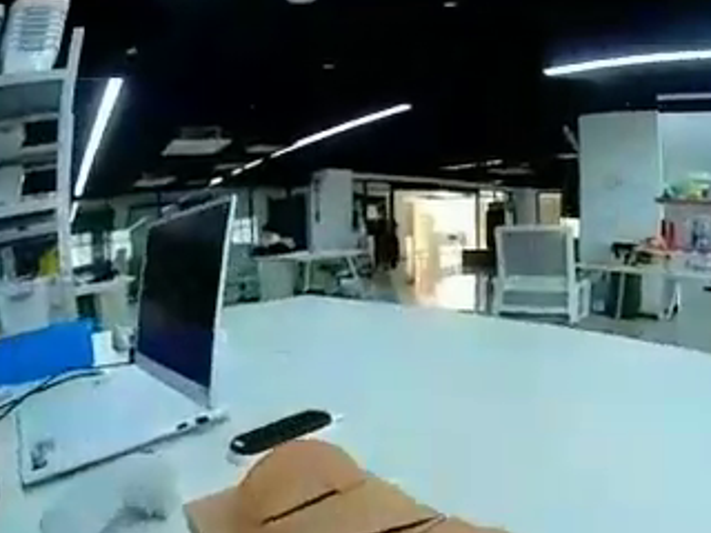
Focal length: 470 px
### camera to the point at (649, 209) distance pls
~152.3 inches

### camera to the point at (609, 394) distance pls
~20.9 inches

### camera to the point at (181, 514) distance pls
~12.9 inches

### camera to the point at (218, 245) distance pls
~21.3 inches

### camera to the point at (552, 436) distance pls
~16.8 inches

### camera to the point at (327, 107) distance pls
~191.5 inches

